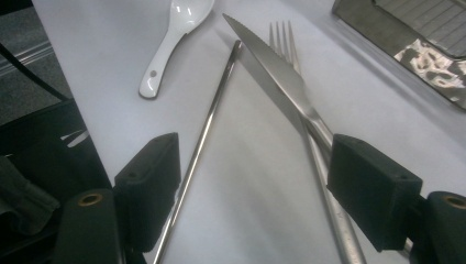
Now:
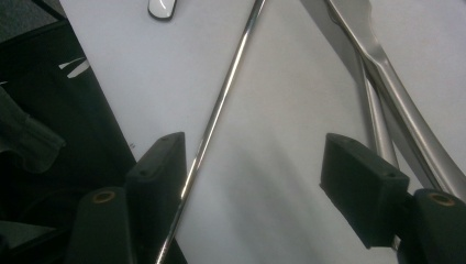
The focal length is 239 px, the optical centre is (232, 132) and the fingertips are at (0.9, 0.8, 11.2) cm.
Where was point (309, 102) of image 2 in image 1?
[266, 155]
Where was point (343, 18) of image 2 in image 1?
[284, 89]
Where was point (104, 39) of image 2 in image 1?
[103, 114]
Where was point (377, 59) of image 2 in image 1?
[313, 119]
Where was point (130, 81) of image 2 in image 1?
[122, 146]
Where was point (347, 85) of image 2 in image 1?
[295, 139]
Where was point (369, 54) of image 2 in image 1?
[307, 115]
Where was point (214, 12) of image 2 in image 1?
[190, 91]
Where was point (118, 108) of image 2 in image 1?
[111, 168]
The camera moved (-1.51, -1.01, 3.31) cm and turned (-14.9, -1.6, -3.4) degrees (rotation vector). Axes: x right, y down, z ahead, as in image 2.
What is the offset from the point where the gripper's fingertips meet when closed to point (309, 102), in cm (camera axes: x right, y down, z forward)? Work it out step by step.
Match in image 1: (266, 155)
Lens distortion: small
With the camera's turn undone = (266, 155) rotated by (14.9, 1.6, 3.4) degrees = (274, 95)
Parallax in x = 274 − 309 = -35 px
Pixels from centre = 274 − 232 = 42 px
Depth = (focal length × move right − pixels from centre × move ahead) / parallax = (239 × (-1.51) − 42 × 3.31) / (-35) = (-360.89 − 139.02) / (-35) = -499.91 / (-35) = 14.3 cm
Right of the camera = (x − centre x) × depth / focal length = (309 − 232) × 14.3 / 239 = 4.6 cm
Down from the camera = (y − centre y) × depth / focal length = (102 − 132) × 14.3 / 239 = -1.8 cm
Offset = (right, down, depth) − fingertips = (4.6, -1.8, 14.3) − (0.9, 0.8, 11.2) = (3.7, -2.6, 3.1) cm
Between the fingers? no
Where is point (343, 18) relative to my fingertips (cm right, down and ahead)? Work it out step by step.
Match in image 1: (284, 89)
Lens distortion: small
With the camera's turn undone = (284, 89) rotated by (14.9, 1.6, 3.4) degrees = (300, 23)
Parallax in x = 300 − 343 = -43 px
Pixels from centre = 300 − 232 = 68 px
Depth = (focal length × move right − pixels from centre × move ahead) / parallax = (239 × (-1.51) − 68 × 3.31) / (-43) = (-360.89 − 225.08) / (-43) = -585.97 / (-43) = 13.6 cm
Right of the camera = (x − centre x) × depth / focal length = (343 − 232) × 13.6 / 239 = 6.3 cm
Down from the camera = (y − centre y) × depth / focal length = (18 − 132) × 13.6 / 239 = -6.5 cm
Offset = (right, down, depth) − fingertips = (6.3, -6.5, 13.6) − (0.9, 0.8, 11.2) = (5.4, -7.3, 2.4) cm
Between the fingers? no
